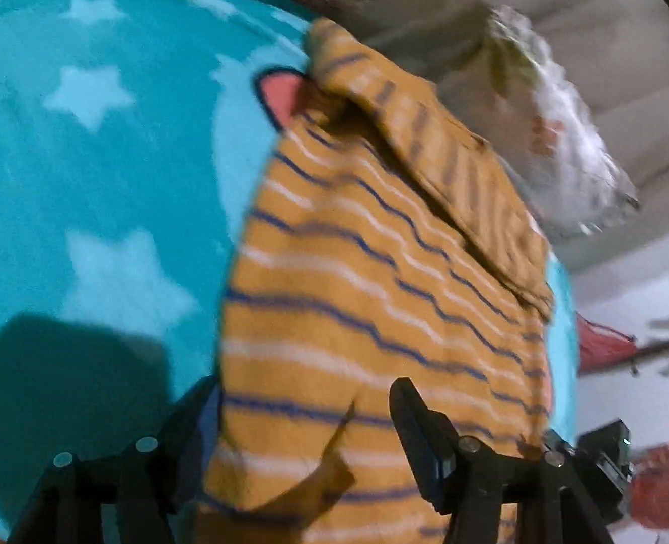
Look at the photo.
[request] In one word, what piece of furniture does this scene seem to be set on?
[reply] Bed
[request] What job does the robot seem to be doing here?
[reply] Folding a piece of clothing
[request] what is distance of point <446, 322> to the camera
[reply] approximately 0.205 m
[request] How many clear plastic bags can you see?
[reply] There is one clear plastic bag.
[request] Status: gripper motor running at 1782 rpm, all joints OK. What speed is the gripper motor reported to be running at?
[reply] The gripper motor is running at 1782 rpm.
[request] Estimate the distance that separates the blanket at <62, 174> and point <251, 405>.
[reply] approximately 0.130 m
